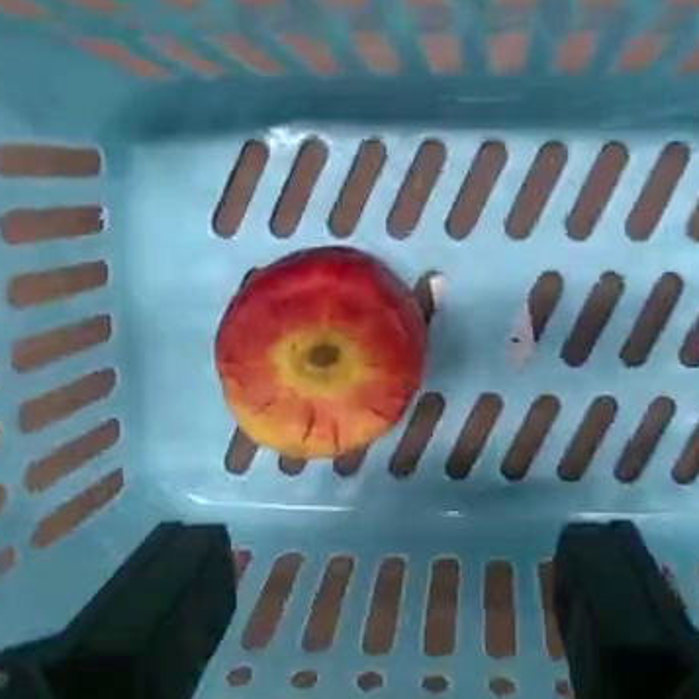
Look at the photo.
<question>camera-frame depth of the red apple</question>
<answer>228 millimeters</answer>
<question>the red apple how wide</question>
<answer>66 millimeters</answer>
